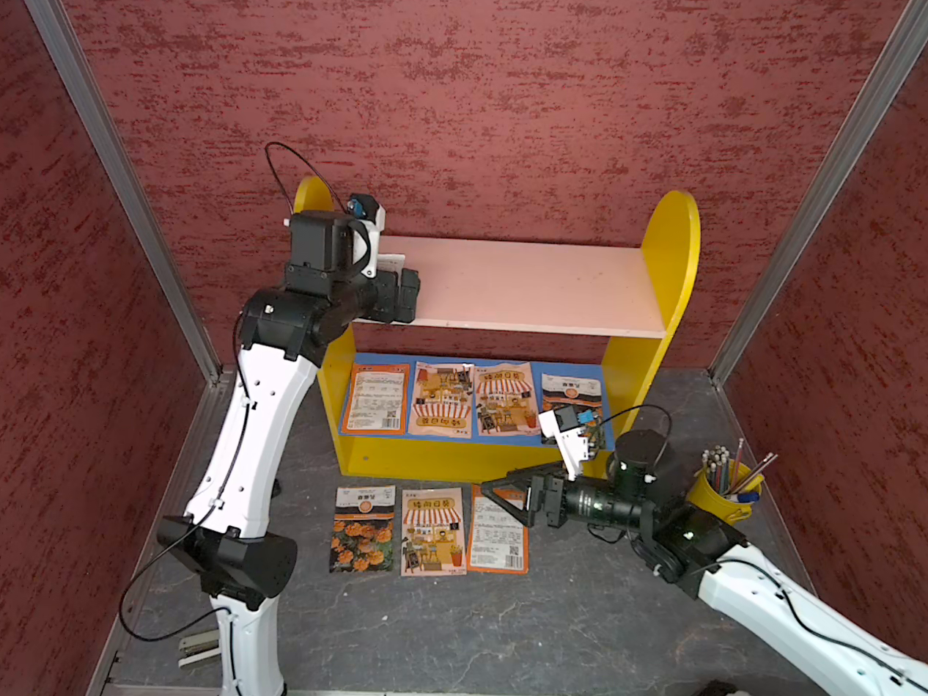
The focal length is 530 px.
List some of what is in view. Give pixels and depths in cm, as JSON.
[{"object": "pink shop seed bag", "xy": [432, 518], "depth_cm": 98.4}]
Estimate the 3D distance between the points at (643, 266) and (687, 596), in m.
0.501
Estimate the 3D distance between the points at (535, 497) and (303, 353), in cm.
30.4
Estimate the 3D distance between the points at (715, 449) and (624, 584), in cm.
27.5
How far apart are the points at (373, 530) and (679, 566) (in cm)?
56.6
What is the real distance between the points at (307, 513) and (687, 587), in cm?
67.5
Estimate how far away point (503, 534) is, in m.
0.969
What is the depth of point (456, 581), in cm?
91.3
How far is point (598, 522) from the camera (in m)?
0.633
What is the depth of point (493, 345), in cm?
122.7
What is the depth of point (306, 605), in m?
0.887
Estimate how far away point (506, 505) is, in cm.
64.2
